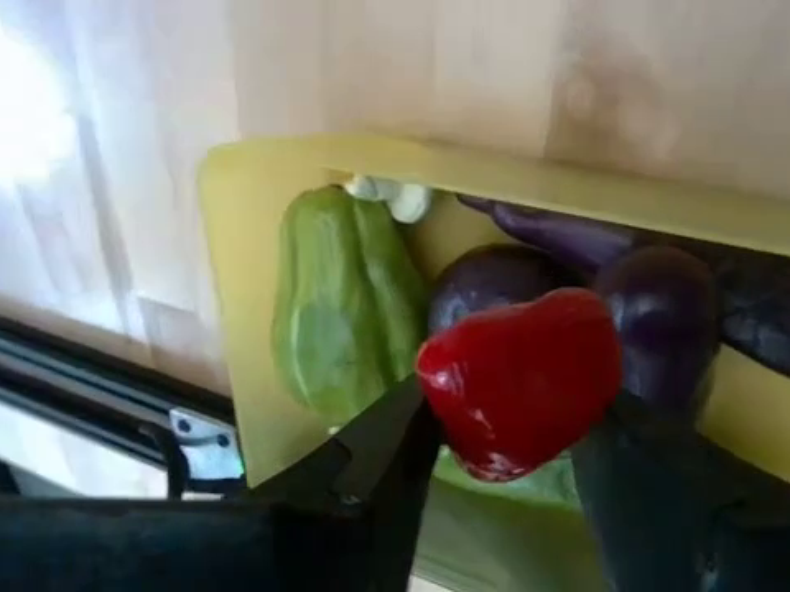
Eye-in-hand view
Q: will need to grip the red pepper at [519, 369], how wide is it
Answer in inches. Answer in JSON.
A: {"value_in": 1.3}
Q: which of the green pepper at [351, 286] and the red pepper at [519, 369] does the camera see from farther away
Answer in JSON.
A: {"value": "green pepper"}
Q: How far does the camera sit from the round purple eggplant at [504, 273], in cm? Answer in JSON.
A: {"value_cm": 18.4}
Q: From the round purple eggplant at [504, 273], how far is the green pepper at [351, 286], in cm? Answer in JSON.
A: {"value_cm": 6.0}
